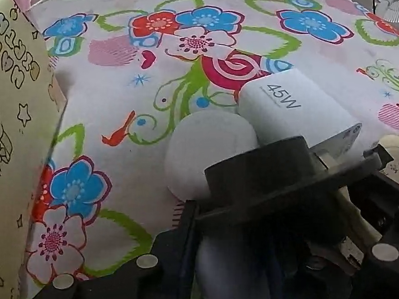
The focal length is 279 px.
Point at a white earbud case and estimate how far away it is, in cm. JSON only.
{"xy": [210, 147], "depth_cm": 13.1}
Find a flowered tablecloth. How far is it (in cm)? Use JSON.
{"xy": [206, 39], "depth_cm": 23.9}
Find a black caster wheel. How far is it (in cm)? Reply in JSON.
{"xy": [260, 183], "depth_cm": 9.2}
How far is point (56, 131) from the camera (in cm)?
16.5
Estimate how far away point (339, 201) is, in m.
0.118
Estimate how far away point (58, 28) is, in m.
0.280
